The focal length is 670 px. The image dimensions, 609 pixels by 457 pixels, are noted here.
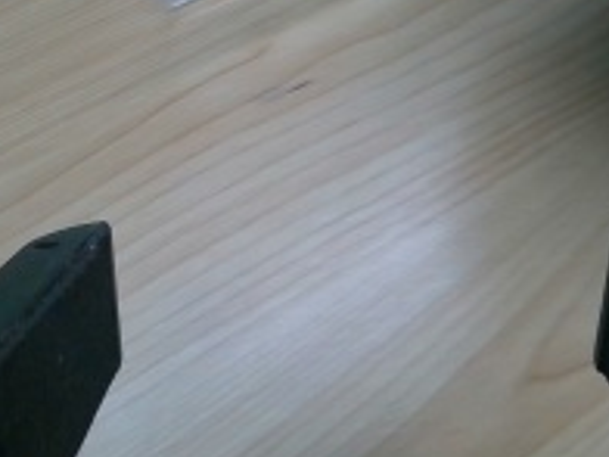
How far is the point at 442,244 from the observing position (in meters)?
0.174

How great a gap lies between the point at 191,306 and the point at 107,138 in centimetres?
6.3

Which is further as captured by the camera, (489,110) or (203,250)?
(489,110)

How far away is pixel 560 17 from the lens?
22.7 cm

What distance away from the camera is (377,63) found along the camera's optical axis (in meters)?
0.214

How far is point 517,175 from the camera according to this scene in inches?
7.38

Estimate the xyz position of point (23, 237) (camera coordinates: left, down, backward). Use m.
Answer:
(0.074, 0.002, -0.175)

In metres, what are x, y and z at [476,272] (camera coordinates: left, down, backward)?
(-0.043, 0.011, -0.169)

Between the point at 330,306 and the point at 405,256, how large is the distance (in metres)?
0.024

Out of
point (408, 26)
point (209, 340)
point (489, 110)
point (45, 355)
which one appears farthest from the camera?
point (408, 26)

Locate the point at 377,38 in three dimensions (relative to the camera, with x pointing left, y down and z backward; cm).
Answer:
(-2.4, -6.2, -22.1)

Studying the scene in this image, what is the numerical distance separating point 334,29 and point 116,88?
0.241 feet

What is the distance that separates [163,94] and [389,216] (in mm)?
80

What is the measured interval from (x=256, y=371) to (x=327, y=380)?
0.017 meters

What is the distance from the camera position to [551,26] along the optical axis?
0.736 feet

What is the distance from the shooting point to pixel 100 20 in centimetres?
22.6

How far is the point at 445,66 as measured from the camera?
21.3 cm

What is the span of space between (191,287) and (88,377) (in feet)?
0.257

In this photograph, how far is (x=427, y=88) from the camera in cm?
20.7

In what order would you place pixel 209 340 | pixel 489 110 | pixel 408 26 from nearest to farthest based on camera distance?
pixel 209 340 → pixel 489 110 → pixel 408 26

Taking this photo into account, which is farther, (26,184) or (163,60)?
(163,60)

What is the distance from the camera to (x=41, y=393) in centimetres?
7.5
